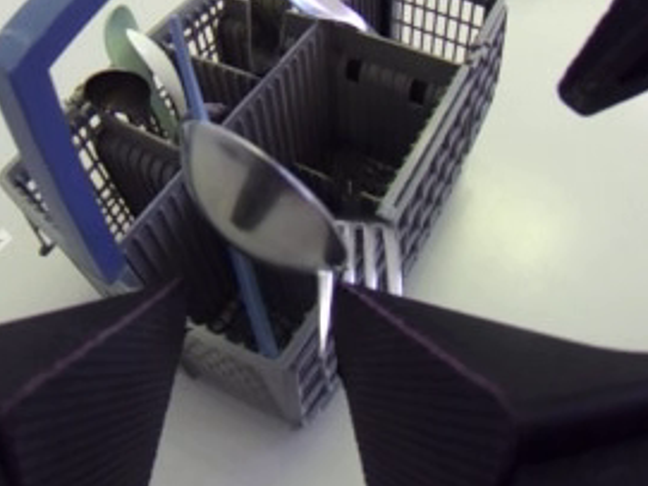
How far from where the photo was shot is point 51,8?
108mm

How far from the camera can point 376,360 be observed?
8.5 centimetres

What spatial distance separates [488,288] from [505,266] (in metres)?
0.02

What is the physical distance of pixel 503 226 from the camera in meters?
0.31

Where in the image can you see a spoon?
[264, 204]

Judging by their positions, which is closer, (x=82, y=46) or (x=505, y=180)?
(x=505, y=180)

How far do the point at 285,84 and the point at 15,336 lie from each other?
7.70 inches

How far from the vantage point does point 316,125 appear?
0.905 feet

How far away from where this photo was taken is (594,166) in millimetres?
332

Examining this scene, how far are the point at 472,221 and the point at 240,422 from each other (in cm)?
17.4

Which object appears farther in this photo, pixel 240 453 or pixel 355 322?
pixel 240 453

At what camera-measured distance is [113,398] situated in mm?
69

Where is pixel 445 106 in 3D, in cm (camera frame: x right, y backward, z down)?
(5.1, -21.3, -5.4)

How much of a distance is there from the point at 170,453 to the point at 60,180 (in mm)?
176

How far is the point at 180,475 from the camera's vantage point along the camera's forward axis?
0.25 metres

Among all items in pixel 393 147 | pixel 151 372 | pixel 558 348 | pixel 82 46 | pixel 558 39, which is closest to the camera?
pixel 558 348

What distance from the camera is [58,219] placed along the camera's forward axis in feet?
0.48

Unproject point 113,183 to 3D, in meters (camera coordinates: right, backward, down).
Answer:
(-0.103, -0.251, -0.028)
